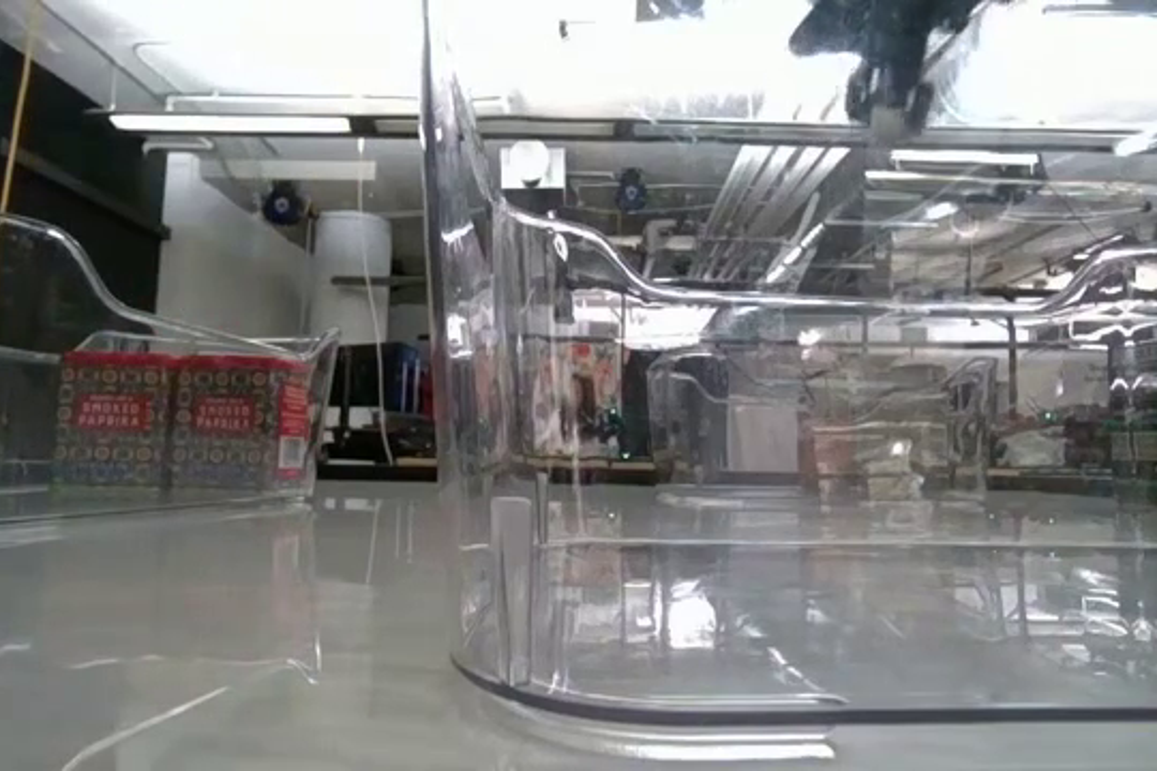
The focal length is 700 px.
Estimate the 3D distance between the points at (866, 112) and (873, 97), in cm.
1.5
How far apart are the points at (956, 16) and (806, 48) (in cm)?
9.5
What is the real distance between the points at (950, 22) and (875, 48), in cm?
5.6
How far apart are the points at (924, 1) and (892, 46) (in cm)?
3.7
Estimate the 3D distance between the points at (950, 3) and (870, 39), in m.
0.06
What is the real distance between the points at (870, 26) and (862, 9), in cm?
2.0
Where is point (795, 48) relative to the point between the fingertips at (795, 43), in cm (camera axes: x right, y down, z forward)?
0.0, 0.2, 0.0
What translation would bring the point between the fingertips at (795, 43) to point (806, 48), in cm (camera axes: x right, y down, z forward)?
0.5, 0.3, -0.3
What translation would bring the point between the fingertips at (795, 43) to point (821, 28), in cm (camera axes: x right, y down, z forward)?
1.1, -0.4, -0.8
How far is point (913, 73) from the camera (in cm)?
41.7
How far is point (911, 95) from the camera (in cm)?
43.3
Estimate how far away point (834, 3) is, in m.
0.36
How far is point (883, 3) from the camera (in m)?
0.35
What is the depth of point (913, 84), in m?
0.43
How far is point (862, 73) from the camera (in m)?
0.45
